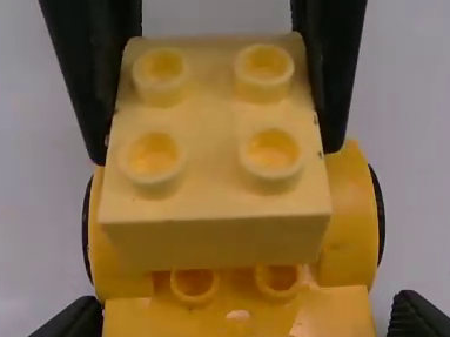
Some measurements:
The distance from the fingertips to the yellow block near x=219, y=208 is 0.04 m.
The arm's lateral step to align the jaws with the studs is 0.01 m left.
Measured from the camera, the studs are 0.08 m away.
